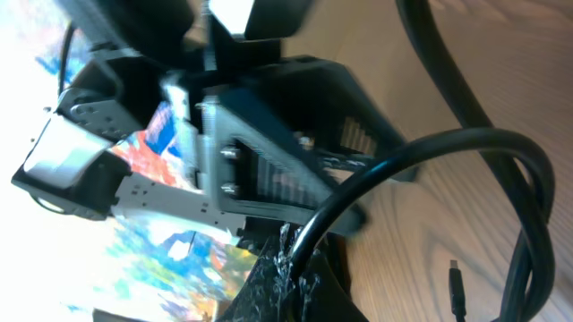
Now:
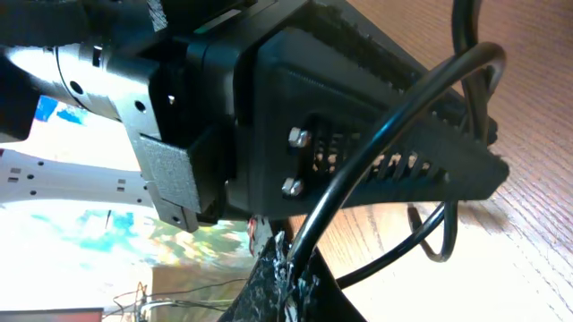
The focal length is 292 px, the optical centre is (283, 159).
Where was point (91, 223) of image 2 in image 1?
[176, 246]
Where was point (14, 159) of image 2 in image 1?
[137, 179]
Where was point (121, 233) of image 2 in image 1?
[198, 260]
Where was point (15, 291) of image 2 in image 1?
[111, 295]
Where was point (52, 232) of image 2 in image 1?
[146, 249]
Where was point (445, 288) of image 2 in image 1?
out of view
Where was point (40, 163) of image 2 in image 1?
[153, 184]
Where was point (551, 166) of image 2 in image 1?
out of view
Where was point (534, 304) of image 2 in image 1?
out of view
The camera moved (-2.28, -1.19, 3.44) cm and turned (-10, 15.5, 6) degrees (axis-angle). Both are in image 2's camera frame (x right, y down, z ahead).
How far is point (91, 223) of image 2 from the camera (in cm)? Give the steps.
Match in image 1: (176, 246)
Lens distortion: small
Without the rotation = (176, 246) rotated by (10, -15.5, -6) degrees = (90, 217)
Shift in y = 217 - 223 = -6 px, too small to triangulate
Estimated depth ≈ 121.8 cm
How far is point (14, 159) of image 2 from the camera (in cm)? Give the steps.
Match in image 1: (137, 179)
Lens distortion: small
Without the rotation = (137, 179) rotated by (10, -15.5, -6) degrees = (21, 150)
Shift in y = 150 - 159 = -9 px, too small to triangulate
Estimated depth ≈ 33.2 cm
